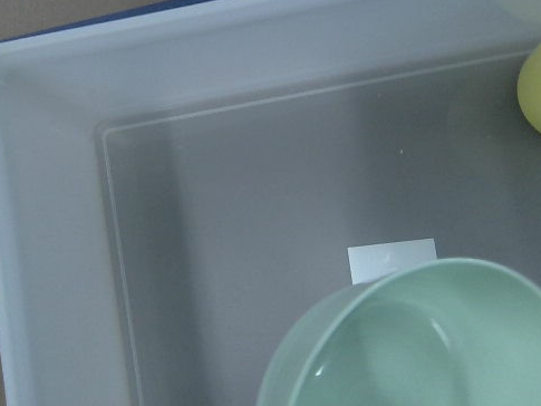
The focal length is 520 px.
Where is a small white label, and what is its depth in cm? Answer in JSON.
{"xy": [372, 262], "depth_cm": 27.1}
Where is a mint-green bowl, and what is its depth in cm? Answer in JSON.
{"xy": [448, 349], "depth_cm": 22.9}
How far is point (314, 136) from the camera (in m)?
0.28
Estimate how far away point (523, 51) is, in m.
0.27
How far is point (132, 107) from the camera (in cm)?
28.8
